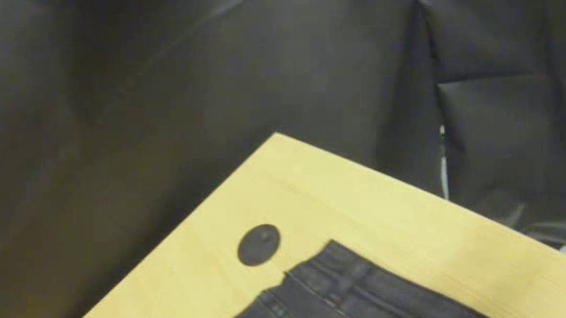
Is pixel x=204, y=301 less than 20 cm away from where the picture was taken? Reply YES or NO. NO.
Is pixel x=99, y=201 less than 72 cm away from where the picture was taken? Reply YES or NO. YES.
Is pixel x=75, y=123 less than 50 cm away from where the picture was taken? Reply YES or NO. YES.
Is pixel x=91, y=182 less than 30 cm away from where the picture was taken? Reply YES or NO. NO.
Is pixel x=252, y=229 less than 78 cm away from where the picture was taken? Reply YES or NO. YES.
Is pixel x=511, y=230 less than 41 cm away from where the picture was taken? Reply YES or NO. YES.
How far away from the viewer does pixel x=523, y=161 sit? 70.0 cm.
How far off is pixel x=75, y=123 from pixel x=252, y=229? 25.1 cm.
